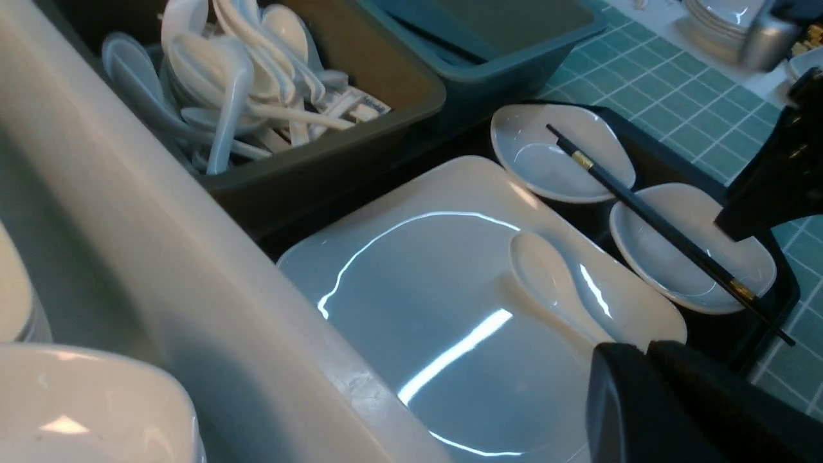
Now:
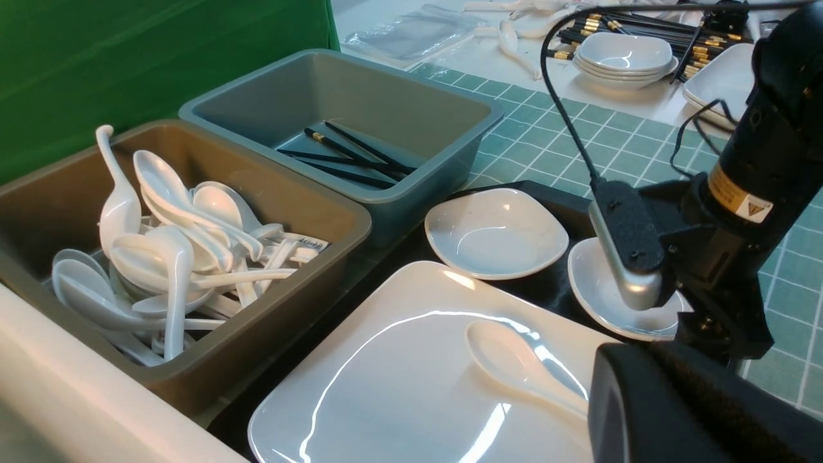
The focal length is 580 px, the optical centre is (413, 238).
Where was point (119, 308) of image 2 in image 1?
[167, 109]
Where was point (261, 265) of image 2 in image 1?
[317, 111]
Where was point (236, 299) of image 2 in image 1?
[286, 138]
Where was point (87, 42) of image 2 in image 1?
out of view
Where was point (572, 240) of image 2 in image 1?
[638, 183]
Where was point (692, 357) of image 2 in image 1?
on the gripper
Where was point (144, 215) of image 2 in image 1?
[209, 21]
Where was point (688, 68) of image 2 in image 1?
[796, 45]
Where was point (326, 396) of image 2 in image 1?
[355, 260]
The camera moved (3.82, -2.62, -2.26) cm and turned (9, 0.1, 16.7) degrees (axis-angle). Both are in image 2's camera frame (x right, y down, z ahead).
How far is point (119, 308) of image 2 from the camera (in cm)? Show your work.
Same point in image 1: (167, 109)
Lens distortion: small
With the camera's turn undone = (167, 109) rotated by (-9, -0.1, -16.7) degrees = (156, 276)
Parallax in x = 156 - 119 = 37 px
Pixels from centre = 156 - 413 = -257 px
Depth = (focal length × move right - pixels from centre × move ahead) / parallax = (580 × 3.82 - (-257) × (-2.26)) / 37 = (2215.6 - 580.82) / 37 = 1634.78 / 37 = 44.2 cm
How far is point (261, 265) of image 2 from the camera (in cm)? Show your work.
Same point in image 1: (317, 111)
Lens distortion: small
With the camera's turn undone = (317, 111) rotated by (-9, -0.1, -16.7) degrees = (299, 235)
Parallax in x = 299 - 261 = 38 px
Pixels from centre = 299 - 413 = -114 px
Depth = (focal length × move right - pixels from centre × move ahead) / parallax = (580 × 3.82 - (-114) × (-2.26)) / 38 = (2215.6 - 257.64) / 38 = 1957.96 / 38 = 51.5 cm
